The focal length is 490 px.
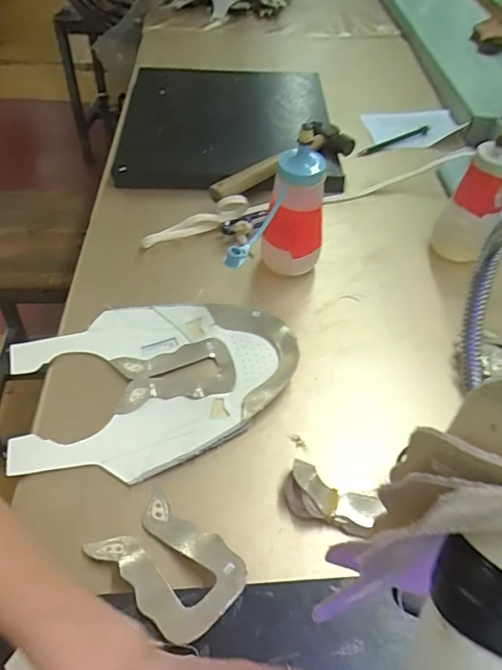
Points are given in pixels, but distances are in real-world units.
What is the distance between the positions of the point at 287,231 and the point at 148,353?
18.4 cm

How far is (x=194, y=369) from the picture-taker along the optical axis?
1.511 feet

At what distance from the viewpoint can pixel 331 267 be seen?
55.7 cm

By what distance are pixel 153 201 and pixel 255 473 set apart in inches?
14.66

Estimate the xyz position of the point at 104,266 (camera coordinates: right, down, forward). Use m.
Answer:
(-0.160, -0.074, 0.538)

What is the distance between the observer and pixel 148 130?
2.175 ft

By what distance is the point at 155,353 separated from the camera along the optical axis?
46.8cm

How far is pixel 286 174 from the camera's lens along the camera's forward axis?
18.17 inches

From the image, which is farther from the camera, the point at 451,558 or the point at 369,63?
the point at 369,63

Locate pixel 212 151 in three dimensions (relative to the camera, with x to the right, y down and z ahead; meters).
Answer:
(-0.050, -0.239, 0.645)

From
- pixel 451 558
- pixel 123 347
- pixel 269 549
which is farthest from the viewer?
pixel 123 347

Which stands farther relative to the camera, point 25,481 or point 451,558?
point 25,481

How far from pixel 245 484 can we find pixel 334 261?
28.4cm

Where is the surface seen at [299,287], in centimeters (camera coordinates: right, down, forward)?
(5.2, -5.1, 53.5)

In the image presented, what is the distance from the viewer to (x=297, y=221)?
0.49 metres

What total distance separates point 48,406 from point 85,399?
0.03 metres

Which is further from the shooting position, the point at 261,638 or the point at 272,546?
the point at 272,546

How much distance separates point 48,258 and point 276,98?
46.4cm

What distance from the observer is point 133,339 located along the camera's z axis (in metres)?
0.47

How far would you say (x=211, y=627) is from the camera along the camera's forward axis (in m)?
0.30

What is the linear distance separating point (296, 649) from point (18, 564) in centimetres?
17.2

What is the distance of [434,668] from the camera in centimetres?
11.4

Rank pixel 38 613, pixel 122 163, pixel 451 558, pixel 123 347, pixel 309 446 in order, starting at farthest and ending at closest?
pixel 122 163
pixel 123 347
pixel 309 446
pixel 38 613
pixel 451 558
